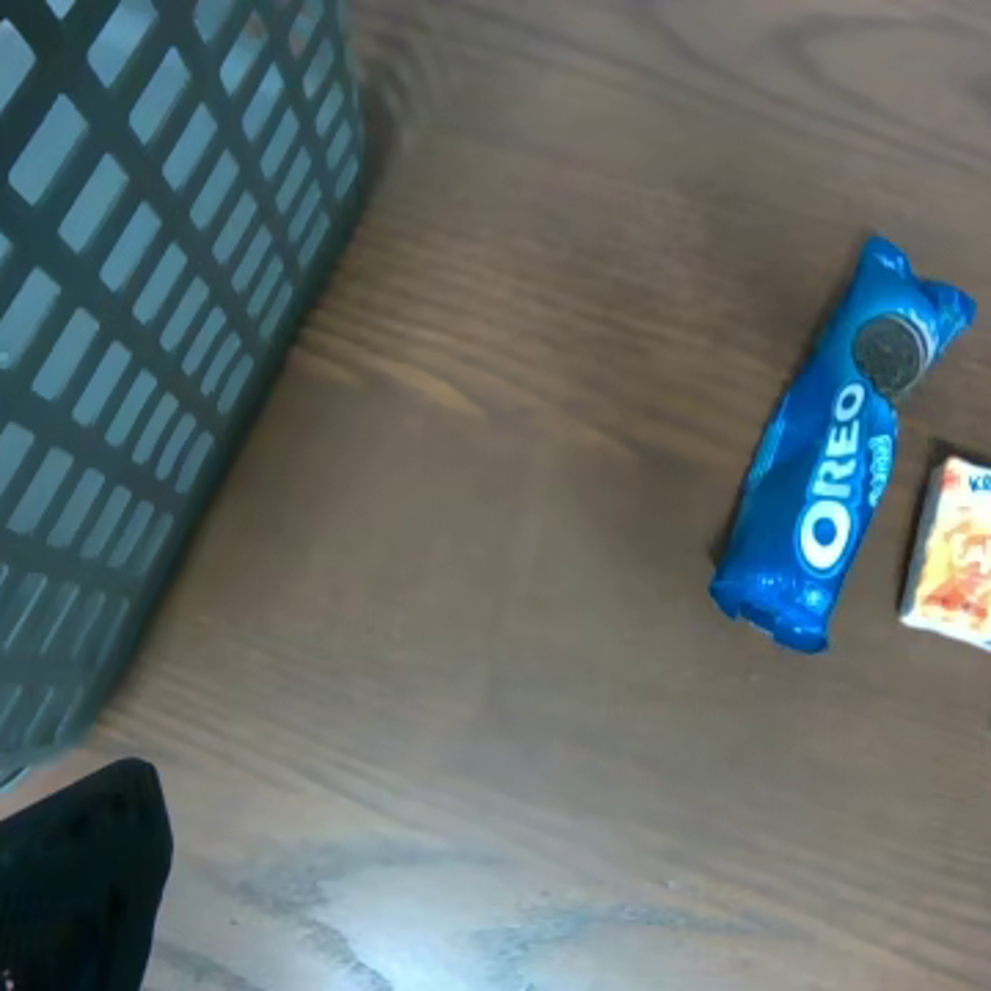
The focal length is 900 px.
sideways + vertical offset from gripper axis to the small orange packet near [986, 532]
The gripper should go 17 cm right and 10 cm down.
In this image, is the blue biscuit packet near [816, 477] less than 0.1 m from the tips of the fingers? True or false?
false
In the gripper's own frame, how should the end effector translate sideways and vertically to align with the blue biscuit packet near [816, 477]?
Move 10 cm right and 9 cm down.
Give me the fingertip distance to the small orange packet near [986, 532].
Estimated at 32 cm.
